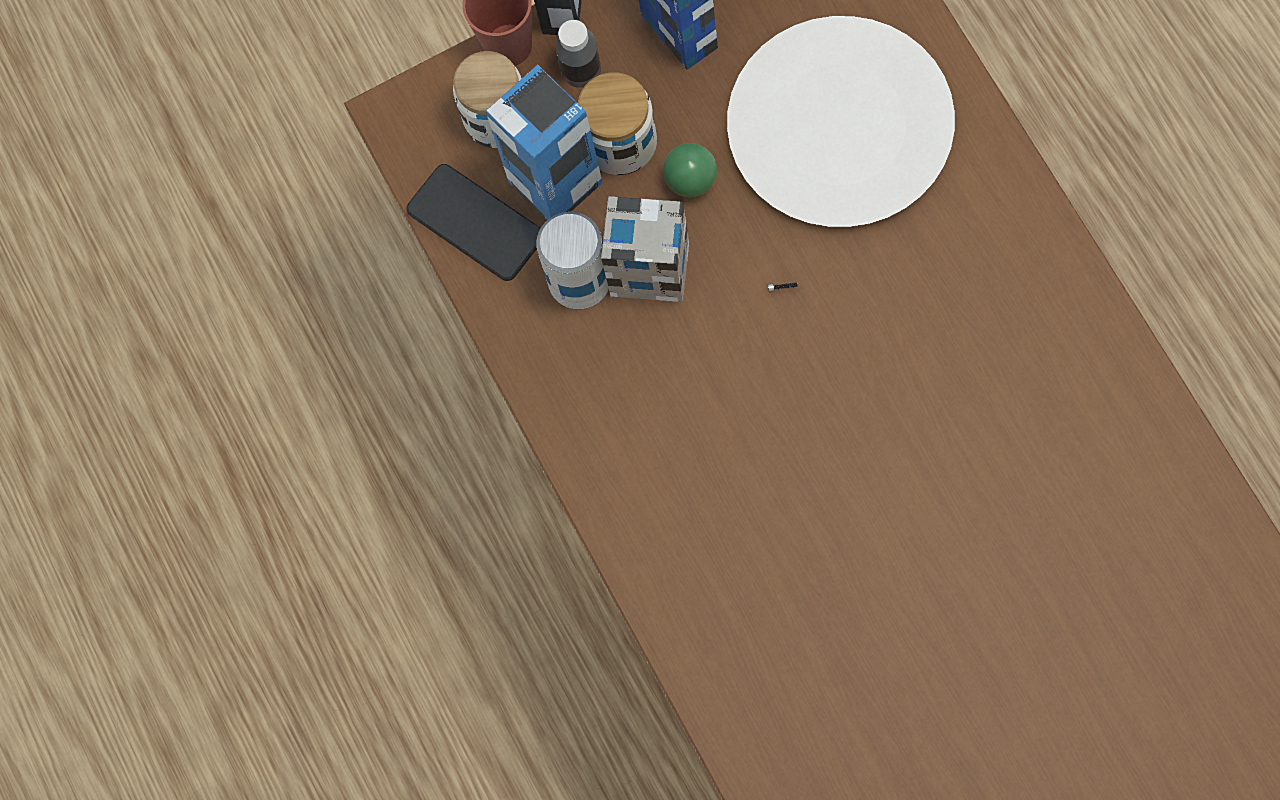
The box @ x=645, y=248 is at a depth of 2.69 m.
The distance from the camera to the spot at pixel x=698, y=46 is 2.84 m.
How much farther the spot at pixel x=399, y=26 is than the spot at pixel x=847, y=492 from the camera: 0.86 m.
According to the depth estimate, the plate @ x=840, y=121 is 2.84 m from the camera.
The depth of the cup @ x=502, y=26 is 2.90 m.
